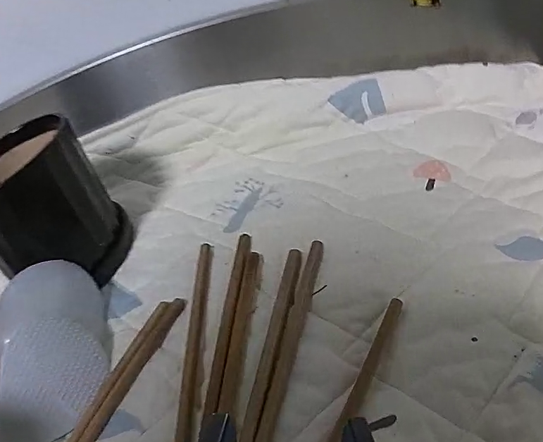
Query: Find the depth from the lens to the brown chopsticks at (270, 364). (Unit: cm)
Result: 21.1cm
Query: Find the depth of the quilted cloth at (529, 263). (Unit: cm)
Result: 22.5cm
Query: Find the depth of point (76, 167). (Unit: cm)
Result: 27.1cm
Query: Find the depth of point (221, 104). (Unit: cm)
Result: 37.7cm
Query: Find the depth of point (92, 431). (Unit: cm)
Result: 20.5cm
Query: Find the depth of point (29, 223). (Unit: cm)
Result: 24.6cm
